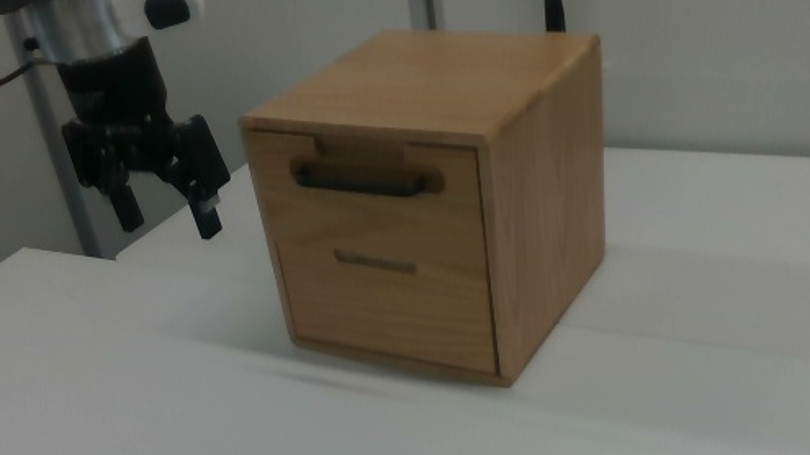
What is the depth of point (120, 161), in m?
0.834
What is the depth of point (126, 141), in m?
0.815
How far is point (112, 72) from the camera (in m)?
0.757
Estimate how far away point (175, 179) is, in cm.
81.1
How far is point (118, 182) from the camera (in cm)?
87.3
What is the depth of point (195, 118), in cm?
79.1
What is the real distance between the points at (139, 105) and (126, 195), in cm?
12.2
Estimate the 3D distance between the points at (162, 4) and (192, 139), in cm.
10.2
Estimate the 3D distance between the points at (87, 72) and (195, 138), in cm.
9.2
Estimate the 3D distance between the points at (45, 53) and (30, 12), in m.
0.032
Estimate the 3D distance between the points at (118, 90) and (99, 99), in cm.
1.7
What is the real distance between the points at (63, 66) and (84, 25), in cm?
7.0
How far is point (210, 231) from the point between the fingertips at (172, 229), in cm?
5.3
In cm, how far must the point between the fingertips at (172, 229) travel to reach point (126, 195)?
5.3
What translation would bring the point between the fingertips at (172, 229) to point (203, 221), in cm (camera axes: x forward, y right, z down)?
-3.9, 3.6, -0.2
